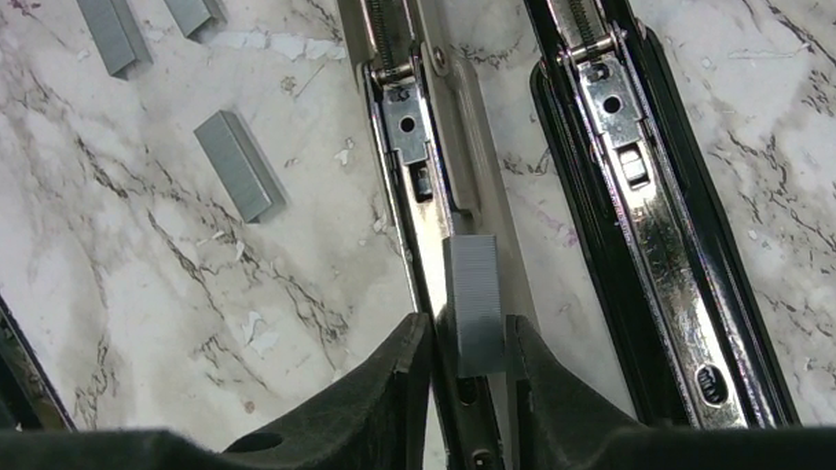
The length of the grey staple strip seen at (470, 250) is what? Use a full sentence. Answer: The longest side of the grey staple strip seen at (470, 250) is approximately 33 millimetres.
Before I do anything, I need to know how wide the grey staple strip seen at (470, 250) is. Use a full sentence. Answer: A gripper closing on the grey staple strip seen at (470, 250) needs an opening of about 12 millimetres.
